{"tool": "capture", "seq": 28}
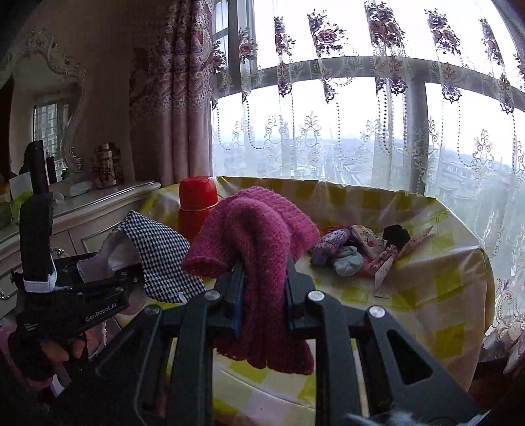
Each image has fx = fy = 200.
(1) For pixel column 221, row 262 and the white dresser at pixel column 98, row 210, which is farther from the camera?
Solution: white dresser at pixel column 98, row 210
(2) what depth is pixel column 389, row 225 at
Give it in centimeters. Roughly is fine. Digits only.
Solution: 50
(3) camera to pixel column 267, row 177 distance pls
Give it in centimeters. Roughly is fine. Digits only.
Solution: 72
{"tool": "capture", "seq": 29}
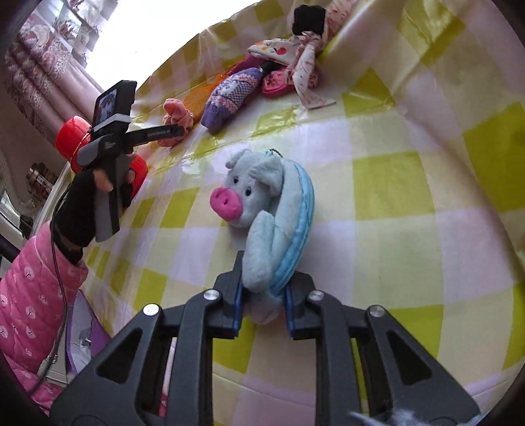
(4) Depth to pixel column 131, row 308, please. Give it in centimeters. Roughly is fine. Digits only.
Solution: 18
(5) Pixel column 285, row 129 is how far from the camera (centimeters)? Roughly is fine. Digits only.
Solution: 21
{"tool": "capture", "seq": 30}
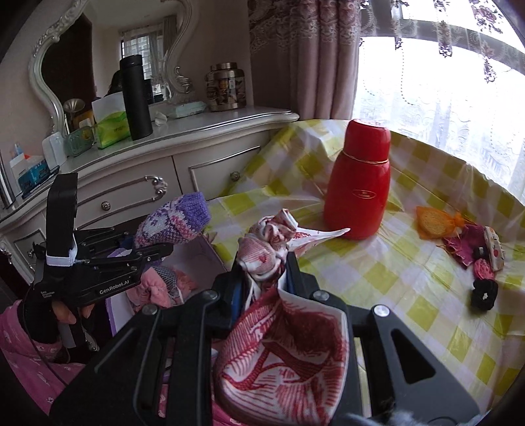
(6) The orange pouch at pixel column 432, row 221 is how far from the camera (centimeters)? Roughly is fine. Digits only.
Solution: 38
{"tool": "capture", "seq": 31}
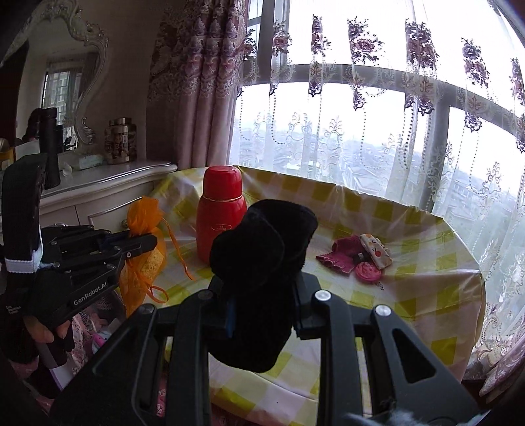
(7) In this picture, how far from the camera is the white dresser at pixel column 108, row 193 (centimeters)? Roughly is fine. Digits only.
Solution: 43
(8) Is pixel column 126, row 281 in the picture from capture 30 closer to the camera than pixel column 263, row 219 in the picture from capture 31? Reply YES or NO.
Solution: NO
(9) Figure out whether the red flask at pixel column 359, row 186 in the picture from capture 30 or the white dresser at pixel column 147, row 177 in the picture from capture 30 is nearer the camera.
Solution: red flask
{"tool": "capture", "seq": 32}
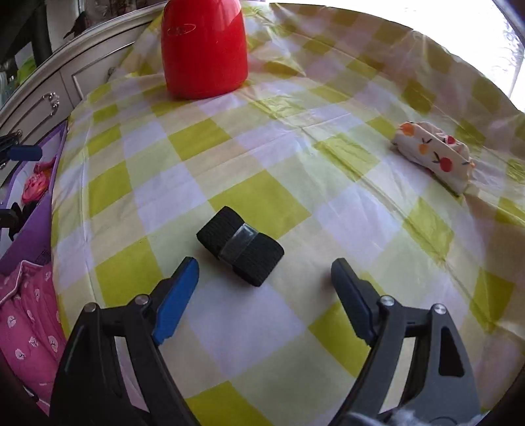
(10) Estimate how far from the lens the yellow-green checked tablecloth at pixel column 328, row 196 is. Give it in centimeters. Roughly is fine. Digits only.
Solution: 15
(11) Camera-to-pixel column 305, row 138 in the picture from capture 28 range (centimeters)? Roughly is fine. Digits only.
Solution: 67
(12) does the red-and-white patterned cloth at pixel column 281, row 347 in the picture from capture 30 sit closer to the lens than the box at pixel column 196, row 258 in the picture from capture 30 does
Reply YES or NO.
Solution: YES
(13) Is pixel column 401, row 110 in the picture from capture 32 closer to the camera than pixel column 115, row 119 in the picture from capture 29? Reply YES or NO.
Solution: NO
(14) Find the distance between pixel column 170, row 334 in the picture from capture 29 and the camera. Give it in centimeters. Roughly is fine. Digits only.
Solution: 6
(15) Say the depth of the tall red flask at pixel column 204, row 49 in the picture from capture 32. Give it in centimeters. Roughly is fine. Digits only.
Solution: 19
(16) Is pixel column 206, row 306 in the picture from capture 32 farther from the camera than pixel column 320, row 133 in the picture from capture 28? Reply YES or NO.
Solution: NO
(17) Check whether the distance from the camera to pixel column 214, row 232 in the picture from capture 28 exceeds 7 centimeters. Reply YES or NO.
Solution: YES
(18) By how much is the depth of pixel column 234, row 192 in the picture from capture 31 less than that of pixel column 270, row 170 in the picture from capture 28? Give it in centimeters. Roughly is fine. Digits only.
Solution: 32
